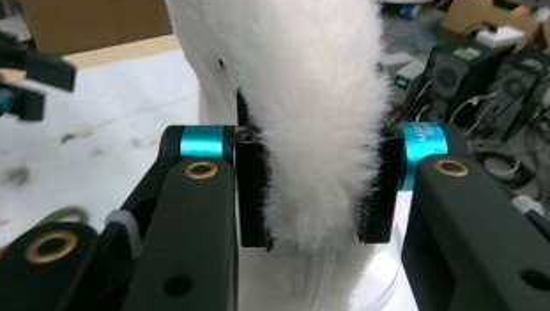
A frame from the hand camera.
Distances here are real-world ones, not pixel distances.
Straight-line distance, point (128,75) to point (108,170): 0.19 m.
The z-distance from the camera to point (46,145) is 0.40 m.
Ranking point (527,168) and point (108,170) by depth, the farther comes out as point (527,168).
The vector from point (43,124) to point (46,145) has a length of 0.04 m.
